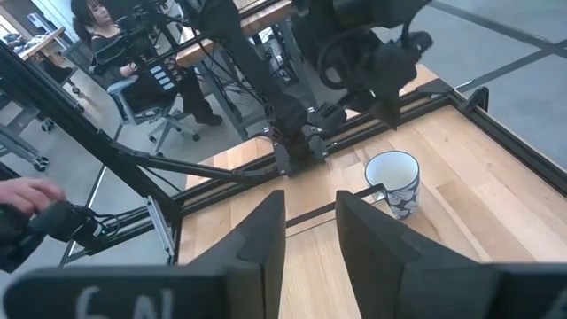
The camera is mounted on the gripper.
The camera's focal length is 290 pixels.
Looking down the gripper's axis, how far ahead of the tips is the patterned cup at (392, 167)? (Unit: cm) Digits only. 36.5
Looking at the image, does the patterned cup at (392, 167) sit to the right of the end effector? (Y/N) Y.
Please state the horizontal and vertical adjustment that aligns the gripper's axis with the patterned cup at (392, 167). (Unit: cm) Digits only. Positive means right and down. (17.7, 13.3)
